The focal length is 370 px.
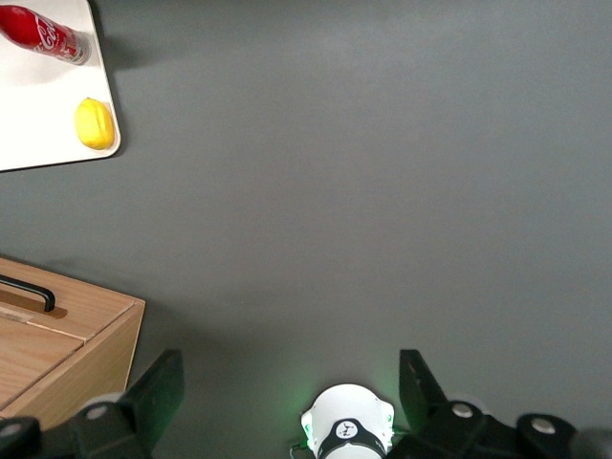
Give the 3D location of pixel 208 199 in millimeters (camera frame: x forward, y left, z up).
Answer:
(662, 182, 55)

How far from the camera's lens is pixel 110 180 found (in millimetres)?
653

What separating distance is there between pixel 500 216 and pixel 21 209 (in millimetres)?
875

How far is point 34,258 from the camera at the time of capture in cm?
68.3

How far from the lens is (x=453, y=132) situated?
2.101ft

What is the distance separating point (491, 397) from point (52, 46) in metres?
0.998

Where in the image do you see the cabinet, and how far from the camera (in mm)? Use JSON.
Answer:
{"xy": [67, 335], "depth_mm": 548}

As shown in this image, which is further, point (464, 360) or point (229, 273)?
point (464, 360)

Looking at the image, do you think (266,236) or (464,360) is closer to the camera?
(266,236)

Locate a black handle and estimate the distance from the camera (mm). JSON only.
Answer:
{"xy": [32, 289], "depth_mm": 590}

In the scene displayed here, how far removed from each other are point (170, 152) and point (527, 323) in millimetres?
749

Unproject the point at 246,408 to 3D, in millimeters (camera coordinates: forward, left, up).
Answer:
(757, 132, -370)

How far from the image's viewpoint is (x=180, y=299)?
2.310ft

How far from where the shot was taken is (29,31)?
0.489 metres

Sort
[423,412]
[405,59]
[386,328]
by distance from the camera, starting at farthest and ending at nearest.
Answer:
[386,328]
[405,59]
[423,412]

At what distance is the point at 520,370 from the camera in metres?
0.744

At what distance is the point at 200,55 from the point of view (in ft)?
1.998

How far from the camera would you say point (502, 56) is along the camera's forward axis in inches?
24.16

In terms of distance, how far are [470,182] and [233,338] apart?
0.535m
